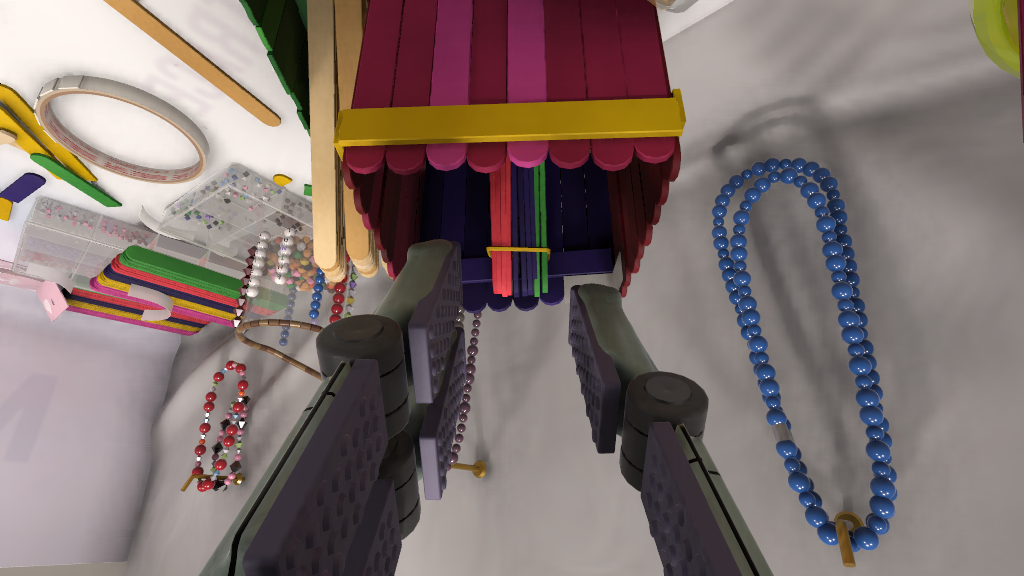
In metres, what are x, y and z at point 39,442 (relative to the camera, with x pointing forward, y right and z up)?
(0.464, -0.422, -0.138)

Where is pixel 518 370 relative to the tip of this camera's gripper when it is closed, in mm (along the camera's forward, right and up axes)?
(188, 3, -36)

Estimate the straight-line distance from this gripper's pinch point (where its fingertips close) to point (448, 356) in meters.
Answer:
0.018

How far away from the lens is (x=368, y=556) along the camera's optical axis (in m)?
0.082

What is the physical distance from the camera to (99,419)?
0.505m

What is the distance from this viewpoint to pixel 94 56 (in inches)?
9.11

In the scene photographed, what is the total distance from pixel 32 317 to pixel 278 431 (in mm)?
268

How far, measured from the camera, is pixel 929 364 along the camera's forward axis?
0.209 m

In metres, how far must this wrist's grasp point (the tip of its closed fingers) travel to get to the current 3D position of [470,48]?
0.078

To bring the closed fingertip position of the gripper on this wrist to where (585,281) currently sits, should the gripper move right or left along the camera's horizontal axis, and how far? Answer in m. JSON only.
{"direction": "right", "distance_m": 0.026}

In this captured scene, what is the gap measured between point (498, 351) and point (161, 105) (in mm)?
223

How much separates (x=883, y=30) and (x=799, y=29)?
0.117 ft

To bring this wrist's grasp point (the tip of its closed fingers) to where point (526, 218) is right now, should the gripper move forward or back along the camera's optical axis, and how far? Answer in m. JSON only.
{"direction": "forward", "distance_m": 0.054}

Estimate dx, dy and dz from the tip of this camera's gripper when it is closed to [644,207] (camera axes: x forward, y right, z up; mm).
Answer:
(16, 37, 38)

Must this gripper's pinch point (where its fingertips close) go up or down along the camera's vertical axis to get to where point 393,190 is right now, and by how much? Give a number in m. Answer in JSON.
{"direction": "up", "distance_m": 0.046}

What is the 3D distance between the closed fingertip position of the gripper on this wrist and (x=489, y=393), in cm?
20.0

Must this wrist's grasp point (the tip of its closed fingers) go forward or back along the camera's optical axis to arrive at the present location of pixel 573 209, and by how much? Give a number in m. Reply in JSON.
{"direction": "forward", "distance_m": 0.077}

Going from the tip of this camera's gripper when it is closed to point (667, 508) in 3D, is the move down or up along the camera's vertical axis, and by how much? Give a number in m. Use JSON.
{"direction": "down", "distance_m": 0.019}

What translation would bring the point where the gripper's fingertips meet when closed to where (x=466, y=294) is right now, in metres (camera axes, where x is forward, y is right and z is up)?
(0.068, -0.019, 0.012)

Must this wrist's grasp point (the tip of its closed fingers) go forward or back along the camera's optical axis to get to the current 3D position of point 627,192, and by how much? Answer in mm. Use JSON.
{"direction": "forward", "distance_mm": 38}
